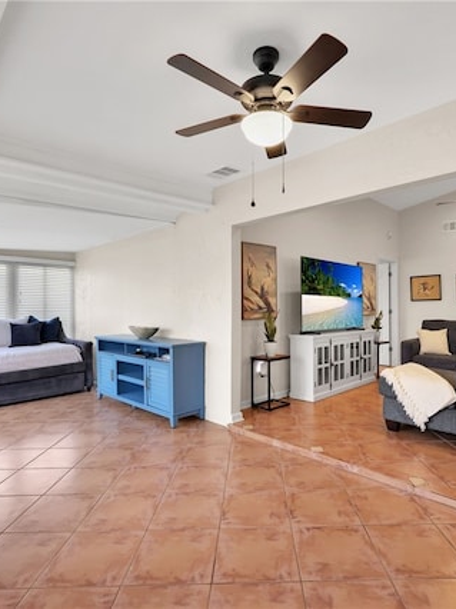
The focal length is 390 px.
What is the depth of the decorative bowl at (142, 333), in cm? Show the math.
Edge pixels: (128, 327), (160, 329)
Actual span ≈ 37.6 cm
Span in the image = √((160 − 128)² + (329 − 327)²) = 32 px
Distance from the camera = focal length × actual span ÷ span in the image = 390 × 37.6 ÷ 32 = 458.2 cm
